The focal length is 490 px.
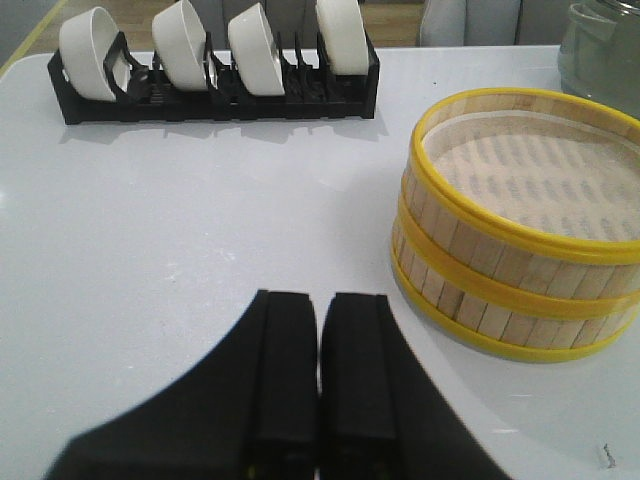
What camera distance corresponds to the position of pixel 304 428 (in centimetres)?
7.4

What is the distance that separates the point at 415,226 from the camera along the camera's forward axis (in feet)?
1.306

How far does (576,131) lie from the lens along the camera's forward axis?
1.532 ft

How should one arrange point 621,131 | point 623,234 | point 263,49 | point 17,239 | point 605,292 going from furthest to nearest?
point 263,49 > point 17,239 > point 621,131 > point 623,234 > point 605,292

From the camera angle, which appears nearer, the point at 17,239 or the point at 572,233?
the point at 572,233

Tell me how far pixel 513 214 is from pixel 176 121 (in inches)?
17.60

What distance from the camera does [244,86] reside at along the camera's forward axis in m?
0.648

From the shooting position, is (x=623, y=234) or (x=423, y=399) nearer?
(x=423, y=399)

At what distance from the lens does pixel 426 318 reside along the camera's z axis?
423mm

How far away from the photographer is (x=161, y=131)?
0.630 m

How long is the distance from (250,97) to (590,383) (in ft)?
1.620

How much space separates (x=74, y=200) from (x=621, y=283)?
50.5 centimetres

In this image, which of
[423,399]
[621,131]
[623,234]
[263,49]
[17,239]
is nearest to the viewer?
[423,399]

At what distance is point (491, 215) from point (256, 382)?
0.277m

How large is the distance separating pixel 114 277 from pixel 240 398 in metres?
0.406

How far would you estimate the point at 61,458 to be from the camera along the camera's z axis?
0.061 metres

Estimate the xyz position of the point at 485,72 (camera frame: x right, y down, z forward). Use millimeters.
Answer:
(266, -235, 797)

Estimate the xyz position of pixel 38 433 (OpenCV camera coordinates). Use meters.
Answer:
(-0.193, 0.148, 0.338)

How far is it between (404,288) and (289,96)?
338 millimetres

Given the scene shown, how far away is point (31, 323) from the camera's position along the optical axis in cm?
40.4

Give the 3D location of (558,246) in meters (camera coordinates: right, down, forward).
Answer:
(0.151, 0.018, 0.313)

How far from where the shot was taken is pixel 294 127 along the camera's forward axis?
2.134ft

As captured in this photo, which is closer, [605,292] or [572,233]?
[605,292]
